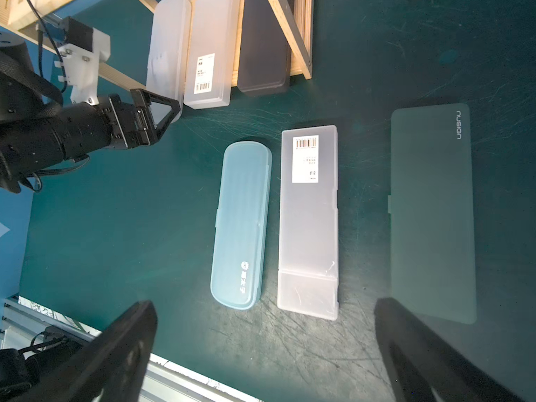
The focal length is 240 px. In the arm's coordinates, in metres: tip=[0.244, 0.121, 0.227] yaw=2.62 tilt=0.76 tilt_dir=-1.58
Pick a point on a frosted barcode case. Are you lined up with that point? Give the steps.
Frosted barcode case: pixel (310, 214)
Spot straight below the gripper: (332, 261)
Offset right in the picture ≈ -0.024 m
Offset up in the picture ≈ 0.051 m
Picture right, in the arm's axes = (cos(yaw), sin(yaw)) = (cos(2.62), sin(2.62)) = (-0.867, 0.498)
Picture up, in the arm's axes = (-sin(yaw), cos(yaw)) = (-0.498, -0.867)
Move = offset right * picture right + offset up * picture up = -0.024 * (-0.867, 0.498) + 0.051 * (-0.498, -0.867) = (-0.005, -0.056) m
New position = tip + move = (0.244, 0.121) + (-0.005, -0.056) = (0.239, 0.065) m
Length of the move = sqrt((-0.005)^2 + (-0.056)^2) = 0.056 m
Lined up (within 0.02 m)? 0.056 >= 0.02, so no
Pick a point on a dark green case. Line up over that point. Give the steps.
Dark green case: pixel (431, 160)
Spot straight below the gripper: (332, 261)
Offset right in the picture ≈ 0.104 m
Offset up in the picture ≈ 0.100 m
Picture right, in the arm's axes = (cos(yaw), sin(yaw)) = (cos(2.62), sin(2.62)) = (-0.867, 0.498)
Picture up, in the arm's axes = (-sin(yaw), cos(yaw)) = (-0.498, -0.867)
Move = offset right * picture right + offset up * picture up = 0.104 * (-0.867, 0.498) + 0.100 * (-0.498, -0.867) = (-0.140, -0.035) m
New position = tip + move = (0.244, 0.121) + (-0.140, -0.035) = (0.104, 0.086) m
Length of the move = sqrt((-0.140)^2 + (-0.035)^2) = 0.144 m
Already lined up (within 0.02 m)? 0.144 >= 0.02, so no
